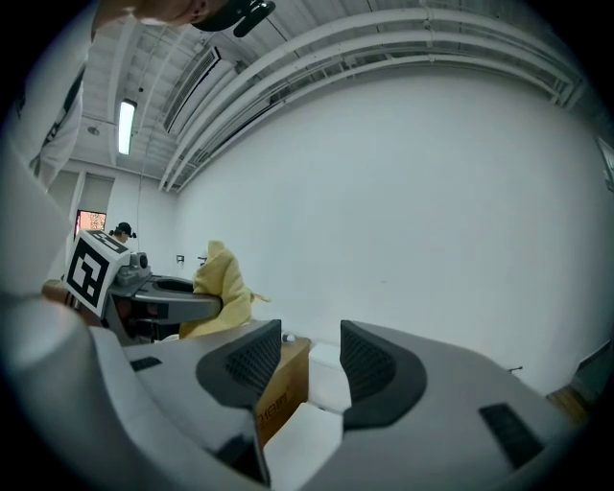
Measured from the camera, the spot at pixel [266, 309] is 100.8 cm away.
The spot at pixel [271, 242] is at a depth of 101.5 cm.
Comparing how far the spot at pixel [308, 174] and the spot at pixel [306, 365] are from the camera, the farther is the spot at pixel [308, 174].
The camera sees the spot at pixel [405, 300] at a depth of 58.7 cm.
The spot at pixel [405, 300] and the spot at pixel [306, 365] sit about 66.9 cm from each other.
